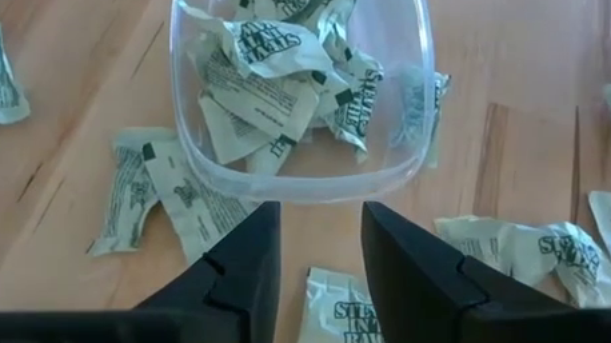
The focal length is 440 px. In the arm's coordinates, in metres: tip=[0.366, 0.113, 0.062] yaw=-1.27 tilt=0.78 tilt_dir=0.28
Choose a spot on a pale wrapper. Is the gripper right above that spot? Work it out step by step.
Pale wrapper: pixel (340, 335)
Where the gripper would land: (312, 271)
Error right in the image ≈ 0.010 m
Error up in the image ≈ -0.024 m
Image right, in the arm's axes = (cos(yaw), sin(yaw)) = (cos(-1.27), sin(-1.27)) = (0.296, -0.955)
Image up, in the arm's axes = (-sin(yaw), cos(yaw)) = (0.955, 0.296)
Move = error right × image right + error up × image up = 0.010 × (0.296, -0.955) + (-0.024) × (0.955, 0.296) = (-0.020, -0.017) m
Goal = tip + move = (0.366, 0.113) + (-0.020, -0.017) = (0.346, 0.096) m
Length of the move = √((-0.020)² + (-0.017)²) = 0.026 m
Lined up (within 0.02 m)? 0.026 ≥ 0.02, so no
